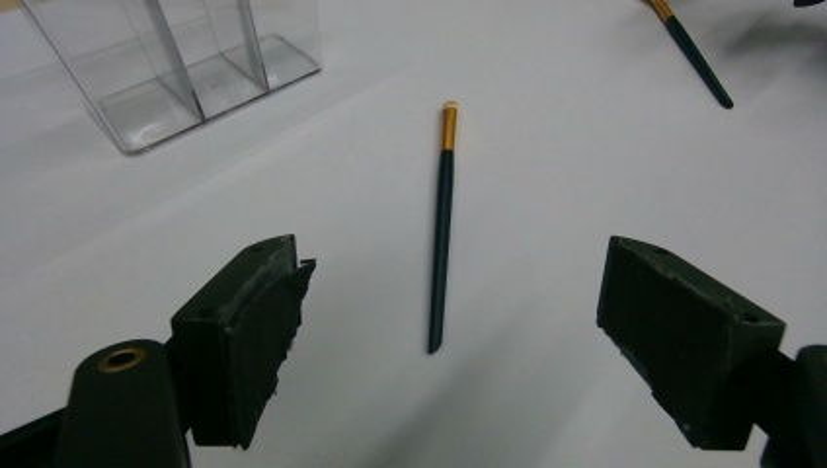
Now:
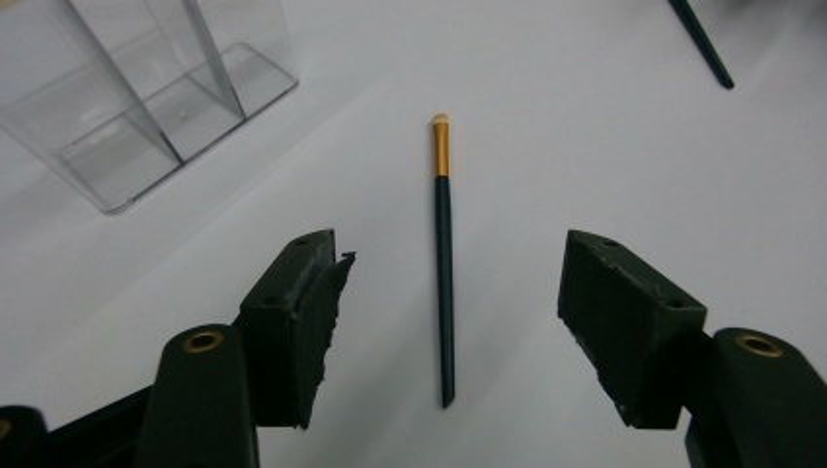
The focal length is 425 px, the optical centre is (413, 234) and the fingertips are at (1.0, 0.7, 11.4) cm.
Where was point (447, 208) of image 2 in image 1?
[450, 178]
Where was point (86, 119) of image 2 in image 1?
[126, 79]
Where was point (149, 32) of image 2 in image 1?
[197, 19]
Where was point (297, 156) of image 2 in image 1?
[312, 128]
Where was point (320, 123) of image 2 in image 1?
[337, 103]
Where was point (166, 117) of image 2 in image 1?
[199, 84]
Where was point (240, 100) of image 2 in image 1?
[267, 76]
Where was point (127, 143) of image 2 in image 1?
[159, 100]
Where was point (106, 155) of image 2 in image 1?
[138, 107]
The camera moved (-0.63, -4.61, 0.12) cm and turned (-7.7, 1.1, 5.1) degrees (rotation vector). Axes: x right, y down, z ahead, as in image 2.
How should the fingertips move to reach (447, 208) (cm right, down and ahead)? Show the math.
In image 1: (450, 178)
Lens distortion: small
Corrected for the turn = (450, 178) rotated by (7.7, -1.1, -5.1) degrees = (435, 116)
Disparity in y = 116 - 208 = -92 px
Pixels from centre = 116 - 234 = -118 px
Depth = (focal length * move down - pixels from centre * move ahead) / disparity = (425 * (-4.61) - (-118) * 0.12) / (-92) = (-1959.25 - (-14.16)) / (-92) = -1945.09 / (-92) = 21.1 cm
Right of the camera = (x - centre x) * depth / focal length = (447 - 413) * 21.1 / 425 = 1.7 cm
Down from the camera = (y - centre y) * depth / focal length = (208 - 234) * 21.1 / 425 = -1.3 cm
Offset = (right, down, depth) - fingertips = (1.7, -1.3, 21.1) - (1.0, 0.7, 11.4) = (0.7, -2.0, 9.7) cm
Would closing now pinch that exact spot? no
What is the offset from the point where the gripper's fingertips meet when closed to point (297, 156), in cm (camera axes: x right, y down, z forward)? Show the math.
In image 1: (312, 128)
Lens distortion: small
Corrected for the turn = (312, 128) rotated by (7.7, -1.1, -5.1) degrees = (287, 75)
Disparity in y = 75 - 156 = -81 px
Pixels from centre = 75 - 234 = -159 px
Depth = (focal length * move down - pixels from centre * move ahead) / disparity = (425 * (-4.61) - (-159) * 0.12) / (-81) = (-1959.25 - (-19.08)) / (-81) = -1940.17 / (-81) = 24.0 cm
Right of the camera = (x - centre x) * depth / focal length = (297 - 413) * 24.0 / 425 = -6.6 cm
Down from the camera = (y - centre y) * depth / focal length = (156 - 234) * 24.0 / 425 = -4.4 cm
Offset = (right, down, depth) - fingertips = (-6.6, -4.4, 24.0) - (1.0, 0.7, 11.4) = (-7.6, -5.1, 12.6) cm
Would closing now pinch that exact spot? no
